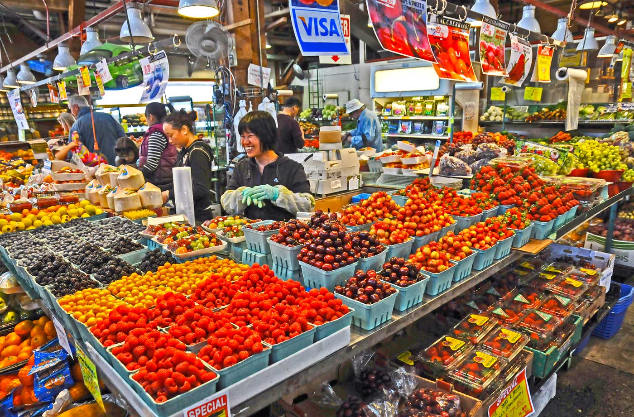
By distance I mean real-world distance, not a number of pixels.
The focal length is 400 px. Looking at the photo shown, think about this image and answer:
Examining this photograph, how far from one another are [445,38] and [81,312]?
3.45m

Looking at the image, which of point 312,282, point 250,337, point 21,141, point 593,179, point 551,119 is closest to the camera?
point 250,337

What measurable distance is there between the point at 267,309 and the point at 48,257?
1524mm

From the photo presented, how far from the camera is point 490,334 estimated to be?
8.43 ft

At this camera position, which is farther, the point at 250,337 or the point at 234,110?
the point at 234,110

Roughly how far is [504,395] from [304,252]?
1357mm

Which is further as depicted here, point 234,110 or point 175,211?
point 234,110

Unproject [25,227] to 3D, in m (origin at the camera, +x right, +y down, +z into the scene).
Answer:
(-2.35, 0.15, 3.23)

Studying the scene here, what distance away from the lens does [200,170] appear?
3701 mm

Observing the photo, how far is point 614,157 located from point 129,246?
523 cm

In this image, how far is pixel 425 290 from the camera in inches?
81.4

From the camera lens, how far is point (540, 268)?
3.53 m

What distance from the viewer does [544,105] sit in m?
7.35

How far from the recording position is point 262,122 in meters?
3.19

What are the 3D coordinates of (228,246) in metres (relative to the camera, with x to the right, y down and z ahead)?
(-0.57, 0.25, 2.62)

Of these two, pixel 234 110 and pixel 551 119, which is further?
pixel 551 119

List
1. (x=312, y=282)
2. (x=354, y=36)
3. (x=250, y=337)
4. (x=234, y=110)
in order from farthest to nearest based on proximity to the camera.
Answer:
(x=354, y=36), (x=234, y=110), (x=312, y=282), (x=250, y=337)

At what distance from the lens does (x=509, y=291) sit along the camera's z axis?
3.14 metres

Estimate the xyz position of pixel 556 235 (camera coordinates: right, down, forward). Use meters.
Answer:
(1.76, 0.20, 2.95)

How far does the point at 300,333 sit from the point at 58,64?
22.4ft

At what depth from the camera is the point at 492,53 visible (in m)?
4.40

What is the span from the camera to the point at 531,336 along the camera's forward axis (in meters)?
2.65

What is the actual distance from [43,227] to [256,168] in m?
1.74
